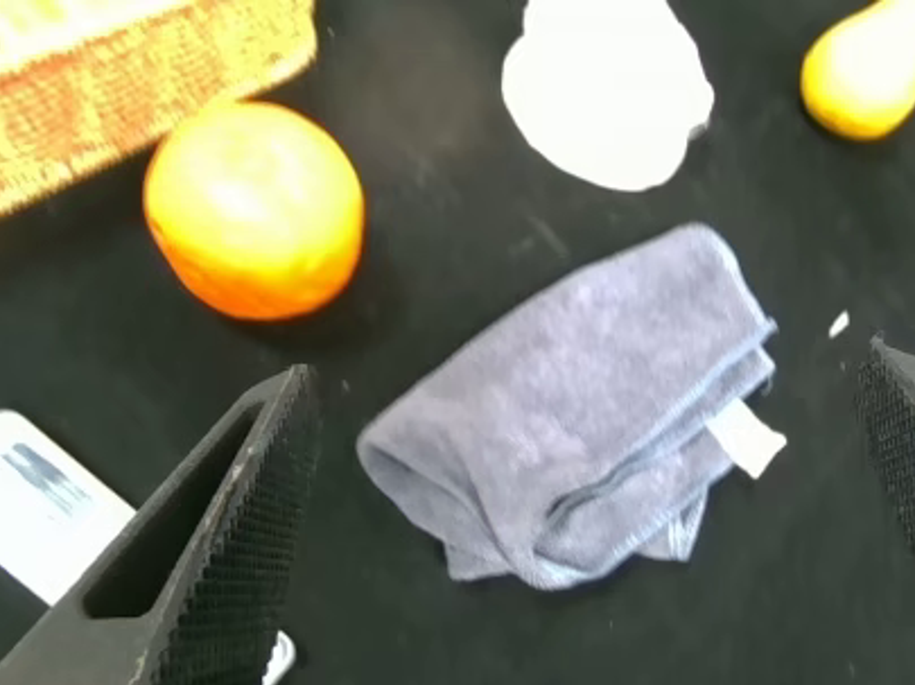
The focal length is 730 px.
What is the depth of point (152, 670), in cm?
6.9
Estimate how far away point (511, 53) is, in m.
0.37
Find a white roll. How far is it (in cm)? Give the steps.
Position in the image: (606, 91)
Endpoints: (502, 96), (712, 96)
Span in the image = 712 - 502 = 210 px
Real span ≈ 10.6 cm
Distance = focal length · real span / span in the image = 730 · 10.6 / 210 = 36.8 cm
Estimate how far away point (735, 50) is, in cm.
43.4
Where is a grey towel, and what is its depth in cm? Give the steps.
Position in the image: (577, 419)
Endpoints: (513, 312), (688, 556)
Span in the image = √((688 - 513)² + (556 - 312)²) = 300 px
Real span ≈ 12.1 cm
Distance = focal length · real span / span in the image = 730 · 12.1 / 300 = 29.4 cm
